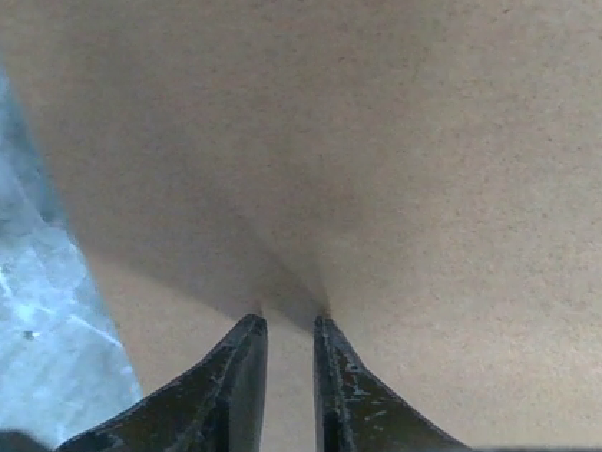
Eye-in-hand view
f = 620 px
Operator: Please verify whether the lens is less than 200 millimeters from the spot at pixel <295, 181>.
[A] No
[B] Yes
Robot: B
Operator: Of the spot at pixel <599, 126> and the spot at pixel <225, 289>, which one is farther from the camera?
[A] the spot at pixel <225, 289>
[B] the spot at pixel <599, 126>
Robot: A
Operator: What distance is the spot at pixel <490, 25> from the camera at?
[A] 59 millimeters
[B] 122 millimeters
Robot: B
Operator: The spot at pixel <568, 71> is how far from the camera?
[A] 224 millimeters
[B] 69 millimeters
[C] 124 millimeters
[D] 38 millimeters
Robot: C
